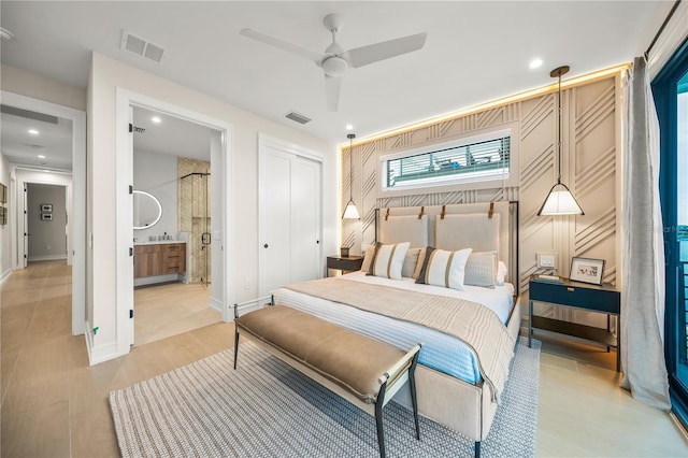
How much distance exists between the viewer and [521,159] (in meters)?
3.06

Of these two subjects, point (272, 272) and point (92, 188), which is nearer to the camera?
point (92, 188)

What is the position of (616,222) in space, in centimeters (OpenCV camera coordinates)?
(267, -7, 253)

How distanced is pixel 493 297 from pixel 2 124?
7061mm

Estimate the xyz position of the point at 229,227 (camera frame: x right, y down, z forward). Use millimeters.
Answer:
(-1468, -21, 3303)

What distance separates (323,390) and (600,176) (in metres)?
3.35

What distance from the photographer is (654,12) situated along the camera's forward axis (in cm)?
183

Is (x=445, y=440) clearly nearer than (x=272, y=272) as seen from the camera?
Yes

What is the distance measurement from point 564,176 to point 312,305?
9.85 ft

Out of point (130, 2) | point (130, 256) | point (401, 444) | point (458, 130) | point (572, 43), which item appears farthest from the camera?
point (458, 130)

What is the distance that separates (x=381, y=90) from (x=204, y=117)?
6.87 feet

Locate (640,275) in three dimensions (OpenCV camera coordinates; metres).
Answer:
(2.11, 0.33, 1.83)

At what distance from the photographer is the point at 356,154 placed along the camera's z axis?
469 centimetres

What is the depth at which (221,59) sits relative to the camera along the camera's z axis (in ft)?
7.94

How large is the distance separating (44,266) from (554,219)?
1173 centimetres

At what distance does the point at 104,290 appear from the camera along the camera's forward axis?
2393 millimetres

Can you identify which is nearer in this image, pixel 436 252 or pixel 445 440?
pixel 445 440

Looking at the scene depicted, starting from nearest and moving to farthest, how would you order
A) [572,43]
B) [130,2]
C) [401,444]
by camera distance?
[401,444] < [130,2] < [572,43]

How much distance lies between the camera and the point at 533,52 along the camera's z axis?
2281mm

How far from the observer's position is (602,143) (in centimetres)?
262

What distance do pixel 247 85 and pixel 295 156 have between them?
140 cm

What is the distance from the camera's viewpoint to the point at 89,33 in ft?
6.83

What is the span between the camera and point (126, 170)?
8.21 ft
